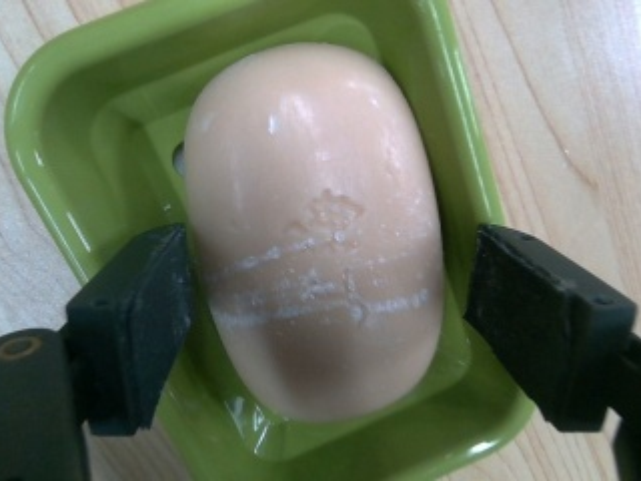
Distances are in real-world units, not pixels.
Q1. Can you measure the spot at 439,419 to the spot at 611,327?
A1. 0.075 m

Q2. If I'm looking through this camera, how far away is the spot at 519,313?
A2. 0.083 m

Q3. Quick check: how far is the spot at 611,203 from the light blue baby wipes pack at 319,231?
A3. Not in this picture

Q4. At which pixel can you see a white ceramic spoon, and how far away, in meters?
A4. No white ceramic spoon visible

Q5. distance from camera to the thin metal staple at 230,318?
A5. No thin metal staple in this image

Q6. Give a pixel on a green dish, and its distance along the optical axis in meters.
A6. 43,121, 0.080 m

